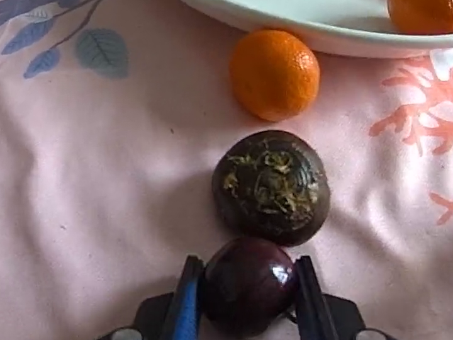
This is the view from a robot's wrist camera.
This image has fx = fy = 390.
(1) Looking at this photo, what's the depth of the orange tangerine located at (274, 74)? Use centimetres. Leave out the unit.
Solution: 14
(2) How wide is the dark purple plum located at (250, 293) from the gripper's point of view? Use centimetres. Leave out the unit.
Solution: 3
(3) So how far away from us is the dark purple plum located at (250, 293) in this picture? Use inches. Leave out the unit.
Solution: 4
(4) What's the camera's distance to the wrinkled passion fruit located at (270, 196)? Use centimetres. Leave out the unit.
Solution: 12
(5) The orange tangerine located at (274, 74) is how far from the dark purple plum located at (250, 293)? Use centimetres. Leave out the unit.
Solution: 8
